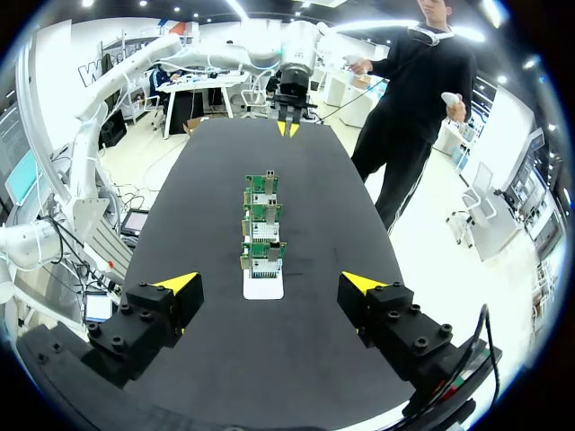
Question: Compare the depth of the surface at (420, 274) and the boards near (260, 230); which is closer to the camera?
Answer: boards near (260, 230)

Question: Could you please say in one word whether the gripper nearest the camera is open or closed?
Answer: Open

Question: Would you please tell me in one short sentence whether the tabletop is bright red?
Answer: No, the tabletop is dark grey.

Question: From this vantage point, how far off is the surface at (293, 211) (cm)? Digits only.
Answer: 50.5

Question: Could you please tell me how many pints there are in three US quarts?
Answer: Six pints

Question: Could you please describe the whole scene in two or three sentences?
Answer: A dark table stands in a bright indoor workspace, with a row of green circuit boards near its middle and black gripper parts with yellow tips around it. White robot arms are visible to the left and at the far end of the table. A person in dark clothes stands on the right, with desks and chairs in the background.

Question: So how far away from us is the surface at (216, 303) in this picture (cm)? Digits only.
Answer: 32.9

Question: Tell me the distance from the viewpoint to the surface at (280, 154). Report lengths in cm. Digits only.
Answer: 68.1

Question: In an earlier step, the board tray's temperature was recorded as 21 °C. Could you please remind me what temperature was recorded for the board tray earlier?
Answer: 21 °C

